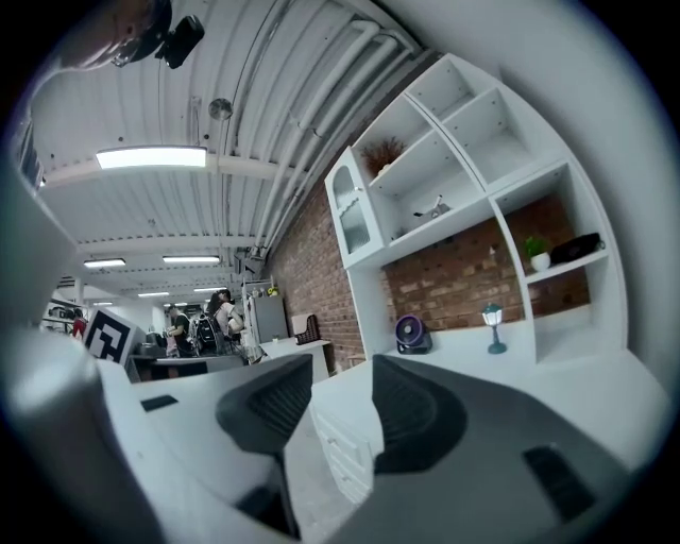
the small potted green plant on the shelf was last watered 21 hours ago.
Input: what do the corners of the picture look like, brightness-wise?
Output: dark, almost black
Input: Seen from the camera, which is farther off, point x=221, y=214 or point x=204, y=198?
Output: point x=221, y=214
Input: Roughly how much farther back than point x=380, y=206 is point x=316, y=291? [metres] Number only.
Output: 1.11
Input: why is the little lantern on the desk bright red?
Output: it isn't red, the little lantern has a dark blue-grey base and post with a pale top.
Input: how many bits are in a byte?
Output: eight bits
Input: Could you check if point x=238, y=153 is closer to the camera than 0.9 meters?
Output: no
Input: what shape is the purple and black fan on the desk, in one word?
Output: round
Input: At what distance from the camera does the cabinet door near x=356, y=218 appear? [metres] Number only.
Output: 0.78
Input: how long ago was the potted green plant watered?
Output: 21 hours ago
